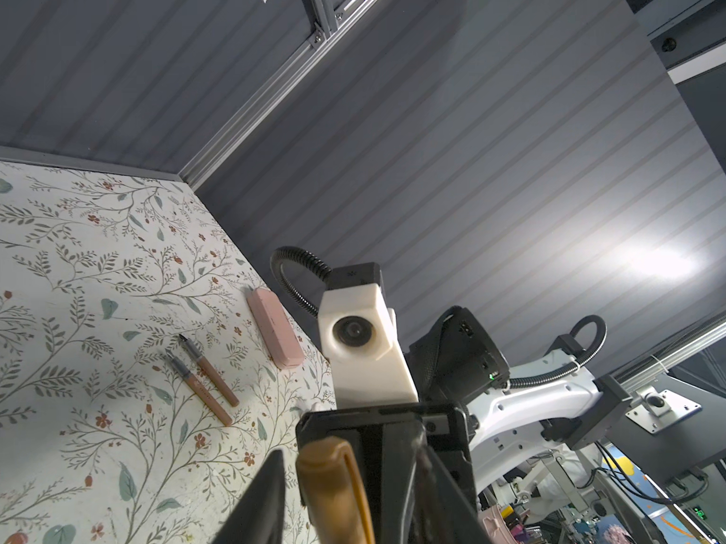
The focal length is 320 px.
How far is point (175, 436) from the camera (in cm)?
34.9
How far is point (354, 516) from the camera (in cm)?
8.9
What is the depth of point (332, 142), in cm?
73.4
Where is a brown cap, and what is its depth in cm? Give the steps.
Pixel: (330, 484)
Edge pixels: (309, 513), (366, 496)
Apparent size = √((366 - 309)² + (513 - 496)²) = 59 px
True size ≈ 1.7 cm
Depth = focal length · true size / apparent size = 320 · 1.7 / 59 = 9.2 cm
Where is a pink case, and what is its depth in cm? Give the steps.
Pixel: (277, 333)
Edge pixels: (257, 288), (293, 367)
Apparent size = √((293 - 257)² + (367 - 288)²) = 87 px
True size ≈ 16.4 cm
Depth = focal length · true size / apparent size = 320 · 16.4 / 87 = 60.3 cm
